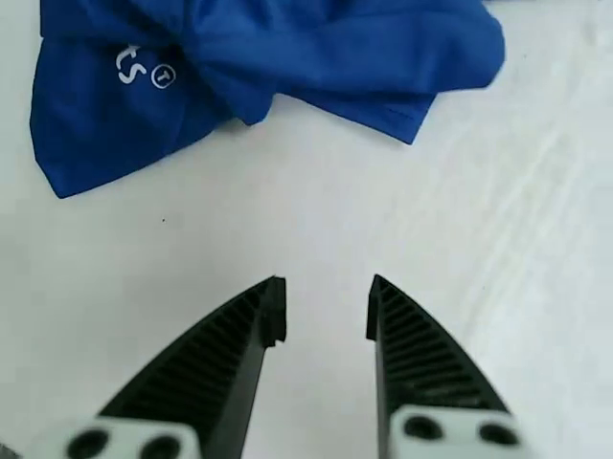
depth of the spot at (363, 154) Approximately 21.2cm.
Give me the depth of the spot at (460, 336). Somewhere near 20.9cm.
Tell me how far into the scene the spot at (59, 19) sits, measured from the camera. It's roughly 19.5cm from the lens.
